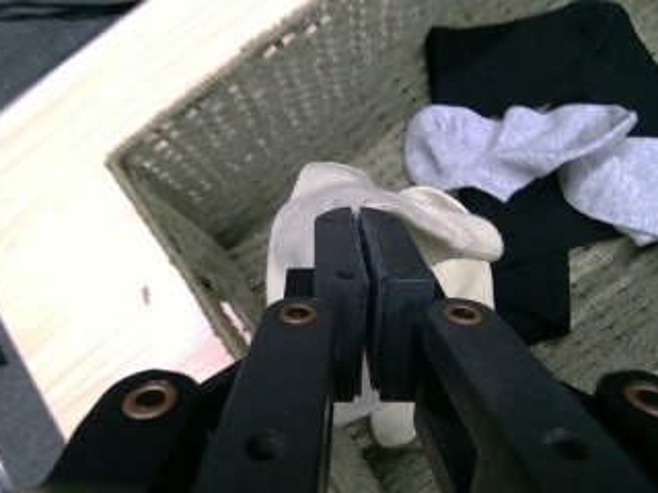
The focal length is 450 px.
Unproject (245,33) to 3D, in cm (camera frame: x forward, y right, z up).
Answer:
(37.4, -7.0, 17.9)

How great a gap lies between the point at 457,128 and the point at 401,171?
0.05 metres

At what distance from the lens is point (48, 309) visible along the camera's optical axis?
352 mm

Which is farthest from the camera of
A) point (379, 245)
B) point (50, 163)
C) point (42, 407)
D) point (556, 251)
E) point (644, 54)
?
point (42, 407)

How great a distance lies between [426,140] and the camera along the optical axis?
308 millimetres

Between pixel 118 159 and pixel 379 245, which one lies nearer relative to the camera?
pixel 379 245

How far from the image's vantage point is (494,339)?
0.229 feet

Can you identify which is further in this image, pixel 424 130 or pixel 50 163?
pixel 50 163

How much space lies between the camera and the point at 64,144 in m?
0.38

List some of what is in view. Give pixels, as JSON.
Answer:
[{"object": "cream sock", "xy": [418, 216]}]

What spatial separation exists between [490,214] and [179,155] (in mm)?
203

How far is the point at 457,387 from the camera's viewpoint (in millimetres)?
65

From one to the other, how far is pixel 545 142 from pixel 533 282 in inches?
3.60

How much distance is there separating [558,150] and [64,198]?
37.3cm

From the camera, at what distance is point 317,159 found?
339 millimetres

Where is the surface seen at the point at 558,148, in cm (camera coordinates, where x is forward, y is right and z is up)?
(28.0, 14.4, 6.1)

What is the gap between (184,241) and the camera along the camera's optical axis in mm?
243

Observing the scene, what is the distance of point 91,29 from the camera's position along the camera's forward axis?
1.14m
